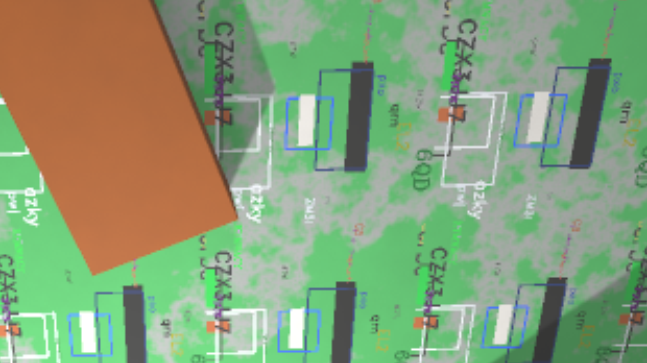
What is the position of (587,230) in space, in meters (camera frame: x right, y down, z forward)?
(0.207, 0.042, 0.536)

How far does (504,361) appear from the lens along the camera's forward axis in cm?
55.5

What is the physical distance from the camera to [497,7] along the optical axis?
47.0 centimetres

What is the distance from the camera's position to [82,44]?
13.00 inches

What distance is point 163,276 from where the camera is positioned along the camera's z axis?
0.463 meters

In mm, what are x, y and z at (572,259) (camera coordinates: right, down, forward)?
(199, 67, 541)

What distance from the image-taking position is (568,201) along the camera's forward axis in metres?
0.525

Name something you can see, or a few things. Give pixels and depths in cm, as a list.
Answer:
- box [101,101]: 34.1 cm

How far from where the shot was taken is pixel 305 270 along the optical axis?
490mm

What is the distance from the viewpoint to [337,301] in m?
0.504

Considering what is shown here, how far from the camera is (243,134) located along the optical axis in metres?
0.449
